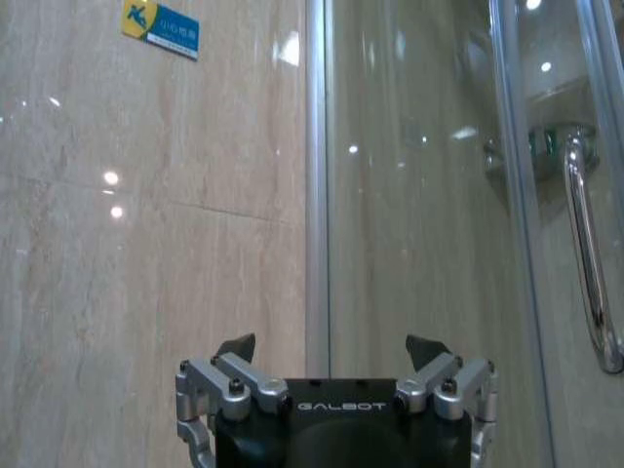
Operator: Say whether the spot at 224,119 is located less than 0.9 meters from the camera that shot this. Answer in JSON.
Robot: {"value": true}
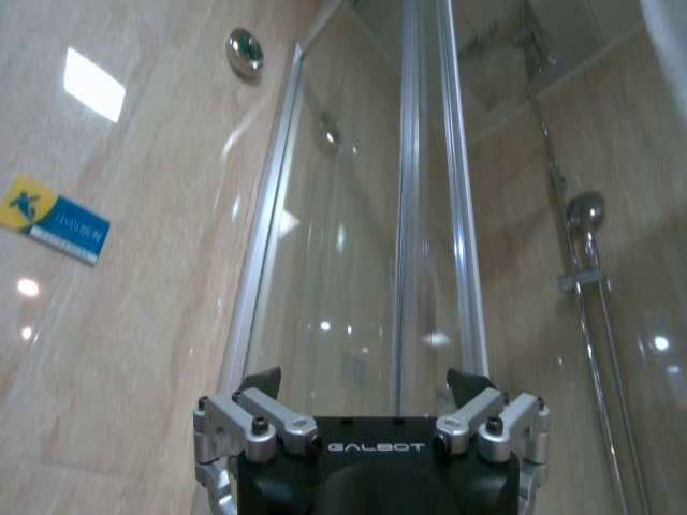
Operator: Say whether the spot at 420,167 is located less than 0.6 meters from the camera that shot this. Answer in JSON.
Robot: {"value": true}
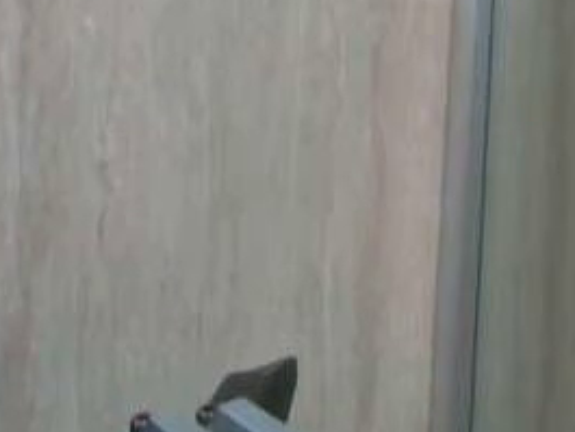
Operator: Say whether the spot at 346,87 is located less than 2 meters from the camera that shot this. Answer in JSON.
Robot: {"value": true}
